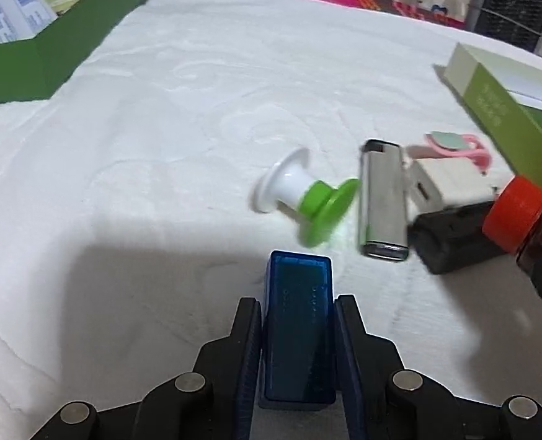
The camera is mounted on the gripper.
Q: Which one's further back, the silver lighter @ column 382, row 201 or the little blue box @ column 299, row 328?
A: The silver lighter
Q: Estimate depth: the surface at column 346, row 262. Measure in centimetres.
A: 15.7 centimetres
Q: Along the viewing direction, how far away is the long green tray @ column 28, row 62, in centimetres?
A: 18.1 centimetres
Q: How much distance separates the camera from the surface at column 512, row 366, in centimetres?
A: 12.9 centimetres
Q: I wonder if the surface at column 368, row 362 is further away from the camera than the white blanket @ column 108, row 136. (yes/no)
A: No
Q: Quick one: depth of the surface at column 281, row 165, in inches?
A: 6.2 inches
